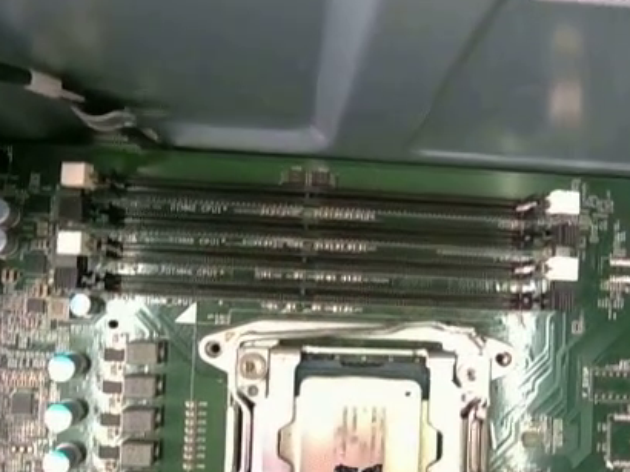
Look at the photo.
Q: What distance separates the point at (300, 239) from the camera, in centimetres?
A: 20.0 centimeters
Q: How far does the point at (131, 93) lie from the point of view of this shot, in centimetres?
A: 17.1 centimeters
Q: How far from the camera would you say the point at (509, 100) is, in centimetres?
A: 15.2 centimeters
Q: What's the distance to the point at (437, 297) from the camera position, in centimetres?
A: 19.9 centimeters
